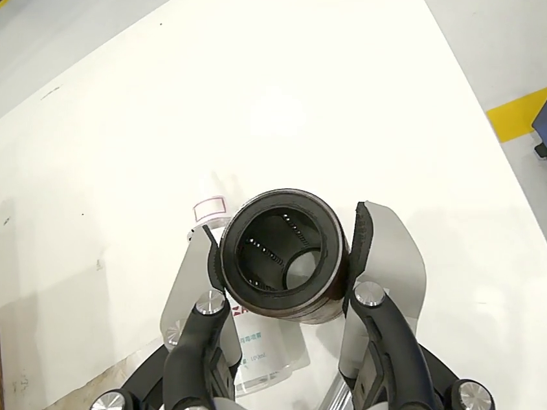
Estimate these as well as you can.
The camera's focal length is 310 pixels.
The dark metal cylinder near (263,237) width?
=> 4.6 cm.
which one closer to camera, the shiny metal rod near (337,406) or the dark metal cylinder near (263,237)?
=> The dark metal cylinder.
